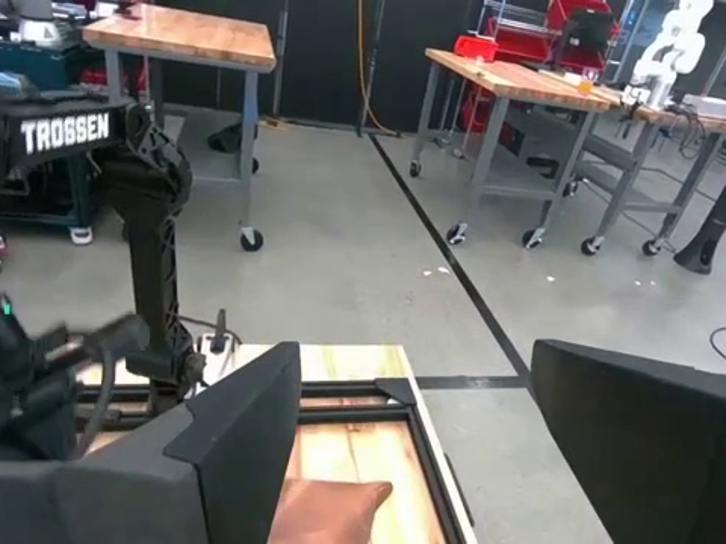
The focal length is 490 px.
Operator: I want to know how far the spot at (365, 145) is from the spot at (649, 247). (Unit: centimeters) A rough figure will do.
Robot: About 247 centimeters.
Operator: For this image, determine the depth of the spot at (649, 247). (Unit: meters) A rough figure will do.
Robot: About 3.53 meters.
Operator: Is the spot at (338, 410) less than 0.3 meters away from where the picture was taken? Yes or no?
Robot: No.
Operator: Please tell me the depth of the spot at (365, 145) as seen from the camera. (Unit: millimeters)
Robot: About 4465 millimeters.
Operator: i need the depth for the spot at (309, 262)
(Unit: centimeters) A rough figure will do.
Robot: About 262 centimeters.
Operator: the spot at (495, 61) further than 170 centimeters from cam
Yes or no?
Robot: Yes.
